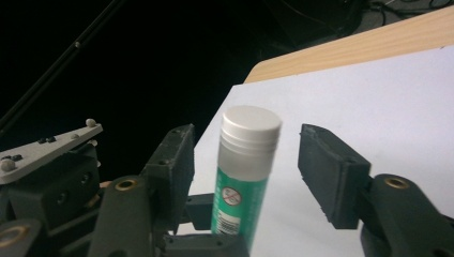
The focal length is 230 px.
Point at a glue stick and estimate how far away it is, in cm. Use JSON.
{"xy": [251, 123], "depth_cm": 9.6}
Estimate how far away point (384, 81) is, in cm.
27.8
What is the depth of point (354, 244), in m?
0.204
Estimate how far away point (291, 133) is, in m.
0.341
